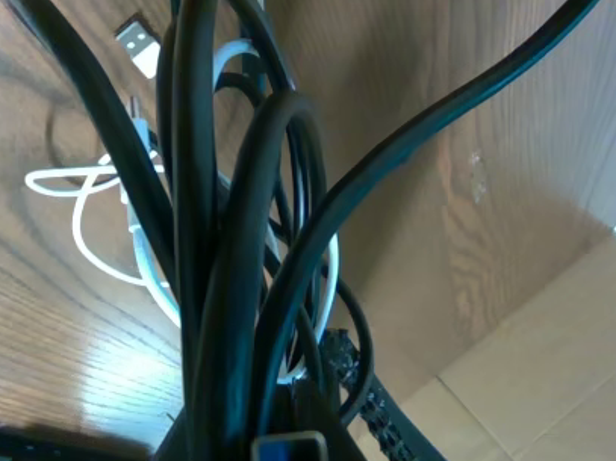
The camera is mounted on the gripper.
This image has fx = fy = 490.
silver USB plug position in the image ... (133, 38)
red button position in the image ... not visible
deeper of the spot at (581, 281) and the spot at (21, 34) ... spot at (581, 281)
